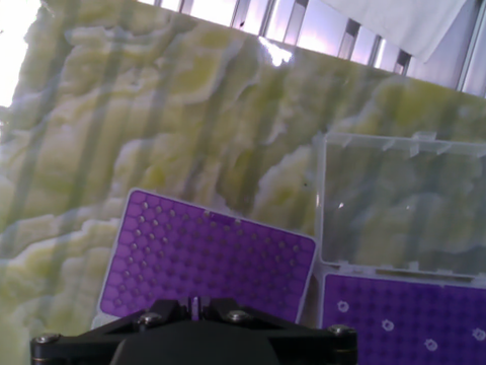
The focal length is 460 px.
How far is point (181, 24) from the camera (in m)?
0.331
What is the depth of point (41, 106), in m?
0.338
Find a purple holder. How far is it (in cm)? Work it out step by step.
Pixel: (193, 252)
Opposite edges: (114, 249), (303, 301)
Apparent span = sqrt((303 - 114)**2 + (301 - 249)**2) = 196 px
True span ~ 12.2 cm
Depth = focal length * true span / apparent span = 460 * 12.2 / 196 = 28.6 cm
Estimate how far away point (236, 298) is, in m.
0.285
